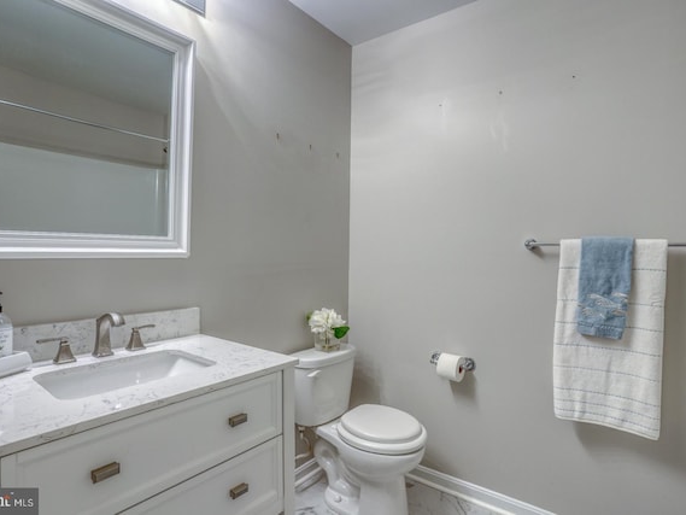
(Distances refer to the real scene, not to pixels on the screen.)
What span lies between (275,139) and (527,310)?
4.61 ft

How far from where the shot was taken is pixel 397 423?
170 cm

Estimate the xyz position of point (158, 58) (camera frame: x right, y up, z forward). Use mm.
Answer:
(-685, 738, 1454)

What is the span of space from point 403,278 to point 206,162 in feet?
3.78

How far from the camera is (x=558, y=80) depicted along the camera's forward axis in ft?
5.55

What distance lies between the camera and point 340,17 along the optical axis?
2053mm

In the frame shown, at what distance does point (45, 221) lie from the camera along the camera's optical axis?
1.19 metres

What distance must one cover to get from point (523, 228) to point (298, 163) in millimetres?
1122

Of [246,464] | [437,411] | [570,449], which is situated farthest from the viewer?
[437,411]

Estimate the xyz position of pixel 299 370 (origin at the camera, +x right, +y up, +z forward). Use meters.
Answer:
(-0.20, -0.52, 1.80)

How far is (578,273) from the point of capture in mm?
1582

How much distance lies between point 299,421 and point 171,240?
1000 millimetres

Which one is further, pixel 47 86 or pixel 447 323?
pixel 447 323

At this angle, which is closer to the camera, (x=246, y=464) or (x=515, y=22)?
(x=246, y=464)

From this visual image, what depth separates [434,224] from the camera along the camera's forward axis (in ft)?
6.64

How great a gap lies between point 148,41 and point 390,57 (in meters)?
1.27

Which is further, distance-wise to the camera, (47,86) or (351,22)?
(351,22)

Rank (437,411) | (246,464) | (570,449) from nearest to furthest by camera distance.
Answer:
(246,464) < (570,449) < (437,411)

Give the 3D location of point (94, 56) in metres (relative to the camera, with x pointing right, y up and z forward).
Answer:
(-0.83, 0.67, 1.30)

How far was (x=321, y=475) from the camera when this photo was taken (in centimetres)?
211

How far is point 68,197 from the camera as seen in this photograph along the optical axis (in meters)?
1.23

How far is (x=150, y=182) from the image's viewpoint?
1.44 meters

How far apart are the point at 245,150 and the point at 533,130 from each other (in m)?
1.28
